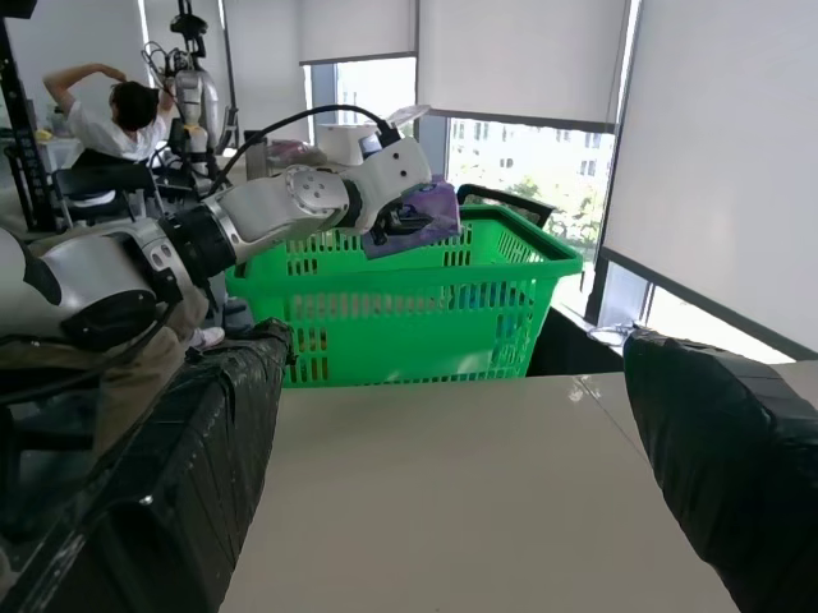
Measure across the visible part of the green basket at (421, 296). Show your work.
True span ≈ 31.8 cm
Endpoints: (251, 308), (553, 287)
Span in pixels = √((553 - 251)² + (308 - 287)²) = 303 px
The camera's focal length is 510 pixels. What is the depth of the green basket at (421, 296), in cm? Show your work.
Distance = focal length × true span / span in pixels = 510 × 31.8 / 303 = 53.5 cm
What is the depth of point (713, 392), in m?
0.074
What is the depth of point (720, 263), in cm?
92.3
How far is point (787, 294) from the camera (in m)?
0.801
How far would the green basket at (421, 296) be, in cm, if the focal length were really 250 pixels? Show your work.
Distance = focal length × true span / span in pixels = 250 × 31.8 / 303 = 26.2 cm
